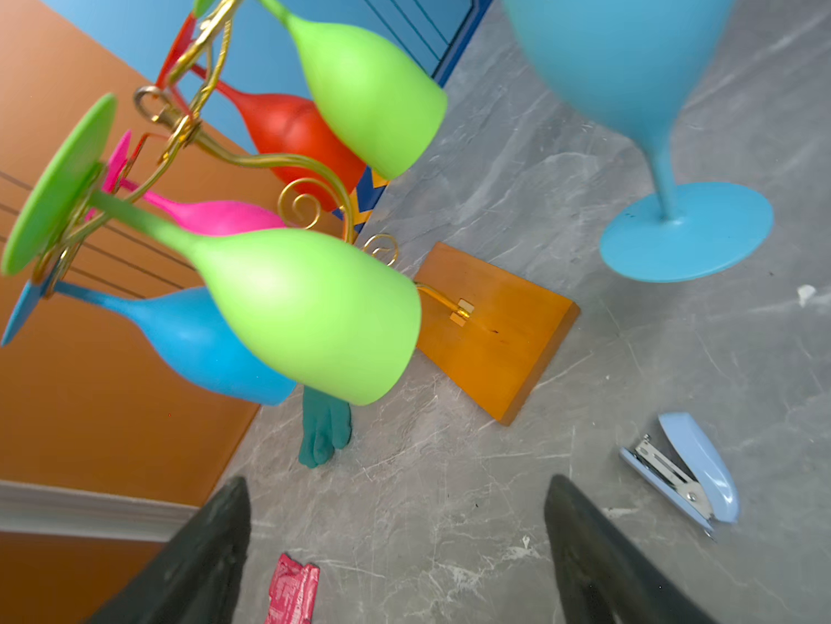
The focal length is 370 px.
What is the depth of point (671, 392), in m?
0.265
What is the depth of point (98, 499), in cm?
63.4
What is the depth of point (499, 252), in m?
0.438
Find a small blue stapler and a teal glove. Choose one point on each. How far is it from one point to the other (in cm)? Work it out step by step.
Small blue stapler: at (705, 495), depth ≈ 21.6 cm
Teal glove: at (328, 414), depth ≈ 51.4 cm
Offset across the image ≈ 28.0 cm
Depth offset = 51.4 - 21.6 = 29.8 cm
Total distance = √(offset across the image² + depth offset²) = √(28.0² + 29.8²) = 40.9 cm
